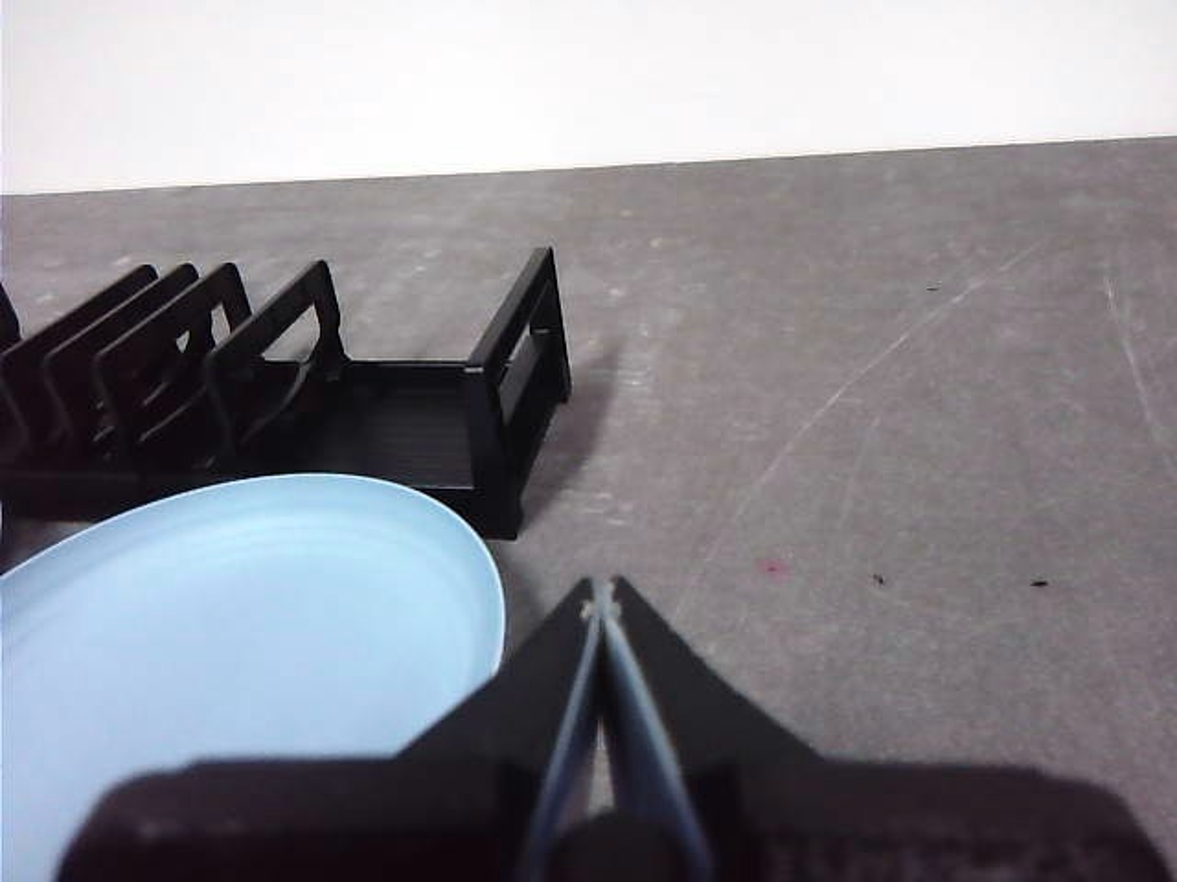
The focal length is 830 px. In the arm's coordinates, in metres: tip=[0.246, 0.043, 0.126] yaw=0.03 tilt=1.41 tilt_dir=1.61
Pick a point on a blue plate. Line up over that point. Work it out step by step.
Blue plate: pixel (291, 614)
Spot straight below the gripper: below the image
Gap right in the image ~ -0.121 m
Gap up in the image ~ 0.130 m
Image right, in the arm's axes = (cos(yaw), sin(yaw)) = (cos(0.03), sin(0.03)) = (1.000, 0.030)
Image up, in the arm's axes = (-sin(yaw), cos(yaw)) = (-0.030, 1.000)
Move = gap right * image right + gap up * image up = -0.121 * (1.000, 0.030) + 0.130 * (-0.030, 1.000) = (-0.125, 0.126) m
New position = tip + move = (0.246, 0.043) + (-0.125, 0.126) = (0.121, 0.169) m
Length of the move = sqrt((-0.125)**2 + 0.126**2) = 0.177 m
Lined up before the move (within 0.02 m)? 0.177 >= 0.02, so no
